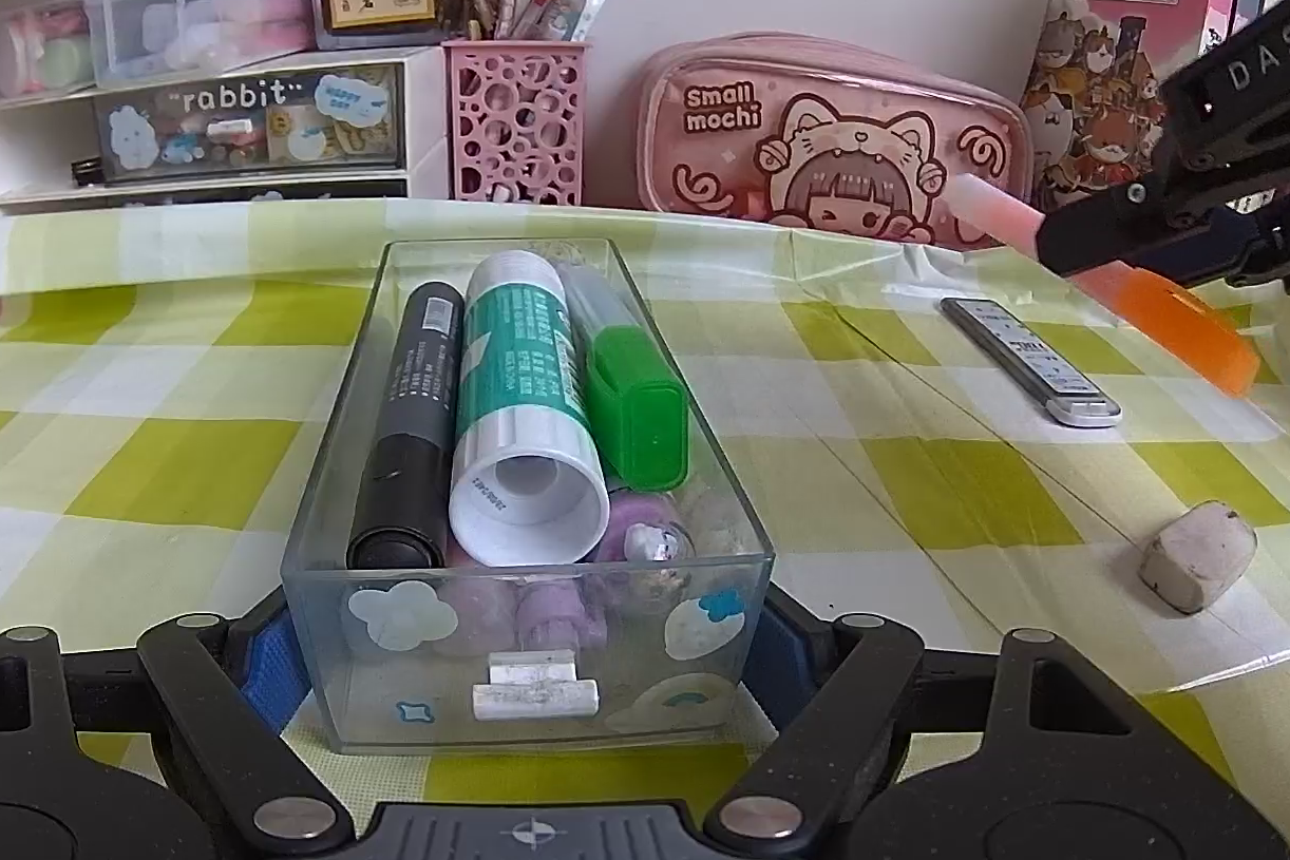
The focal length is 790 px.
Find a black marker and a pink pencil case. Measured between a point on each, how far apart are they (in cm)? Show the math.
Black marker: at (402, 493), depth ≈ 13.5 cm
Pink pencil case: at (800, 131), depth ≈ 35.9 cm
Difference in the image plane ≈ 21.7 cm
Depth difference = 35.9 − 13.5 = 22.4 cm
Distance = √(difference in the image plane² + depth difference²) = √(21.7² + 22.4²) = 31.2 cm
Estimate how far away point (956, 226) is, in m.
0.378
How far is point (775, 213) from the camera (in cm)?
38.1
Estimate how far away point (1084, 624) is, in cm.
14.9
